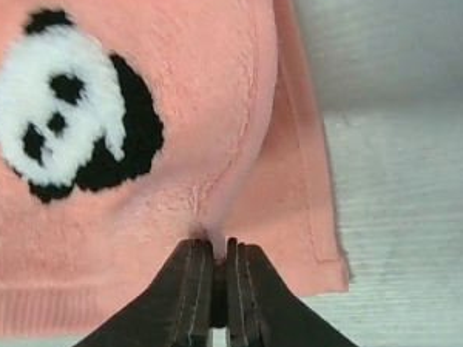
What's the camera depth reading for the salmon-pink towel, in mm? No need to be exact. 194
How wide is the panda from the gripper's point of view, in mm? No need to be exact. 57
